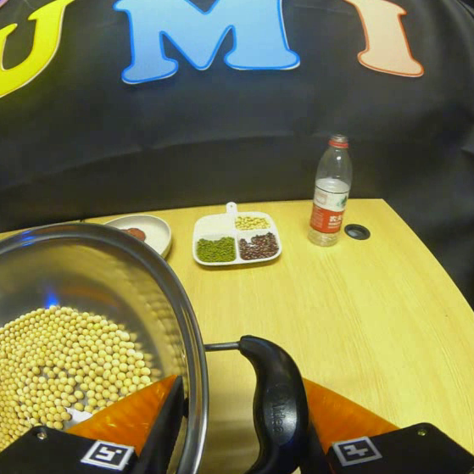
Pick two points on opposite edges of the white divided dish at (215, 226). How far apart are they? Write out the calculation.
Physical size ~ 16.2 cm
Edges: (193, 236), (277, 230)
Apparent size = sqrt((277 - 193)**2 + (236 - 230)**2) = 84 px
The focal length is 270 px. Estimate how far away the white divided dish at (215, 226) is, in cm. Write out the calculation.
Depth = focal length * physical size / apparent size = 270 * 16.2 / 84 = 52.1 cm
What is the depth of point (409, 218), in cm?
61.0
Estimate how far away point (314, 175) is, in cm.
56.5
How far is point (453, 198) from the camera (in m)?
0.515
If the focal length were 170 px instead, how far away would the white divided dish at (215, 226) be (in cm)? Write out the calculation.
Depth = focal length * physical size / apparent size = 170 * 16.2 / 84 = 32.8 cm
